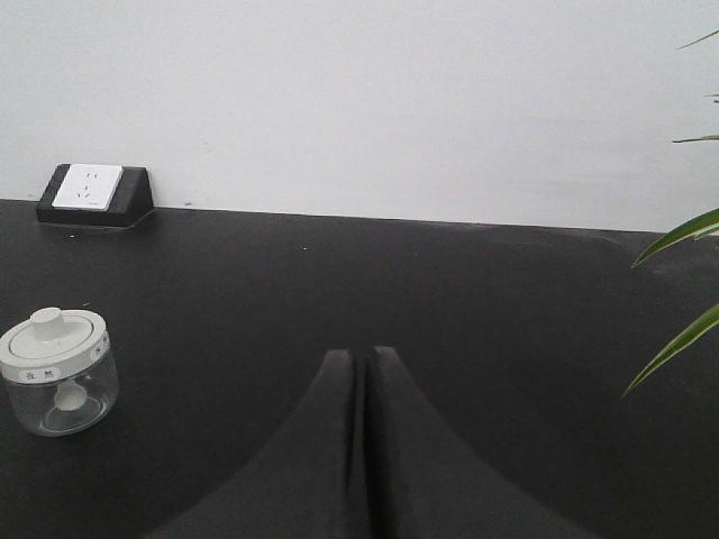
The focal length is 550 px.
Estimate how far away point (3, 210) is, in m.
0.902
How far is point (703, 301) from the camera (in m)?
0.677
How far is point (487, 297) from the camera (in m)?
0.673
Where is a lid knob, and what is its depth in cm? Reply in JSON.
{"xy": [48, 325], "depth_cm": 43.3}
